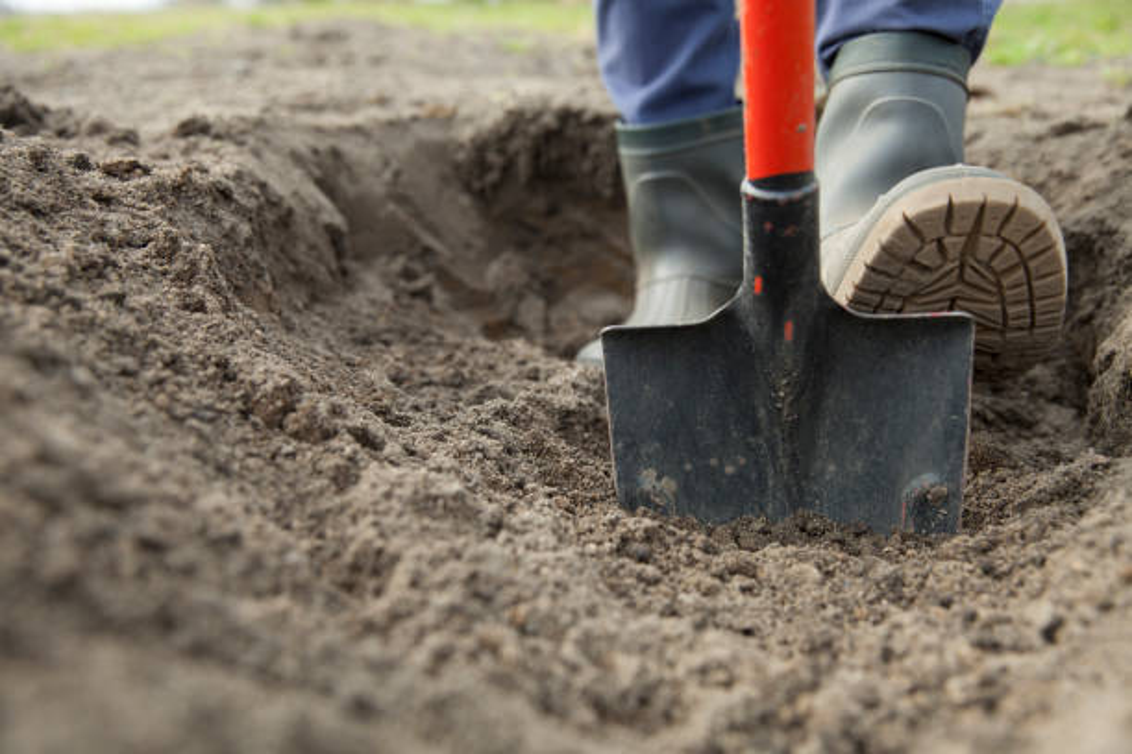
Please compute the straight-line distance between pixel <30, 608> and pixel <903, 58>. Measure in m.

0.598

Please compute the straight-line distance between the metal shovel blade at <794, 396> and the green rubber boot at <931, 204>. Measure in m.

0.129

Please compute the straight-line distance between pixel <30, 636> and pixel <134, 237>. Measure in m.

0.299

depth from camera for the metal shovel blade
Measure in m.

0.633

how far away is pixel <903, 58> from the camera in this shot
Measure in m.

0.726

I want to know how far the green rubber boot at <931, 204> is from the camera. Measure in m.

0.616

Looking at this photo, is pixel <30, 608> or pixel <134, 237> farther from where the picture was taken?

pixel <134, 237>

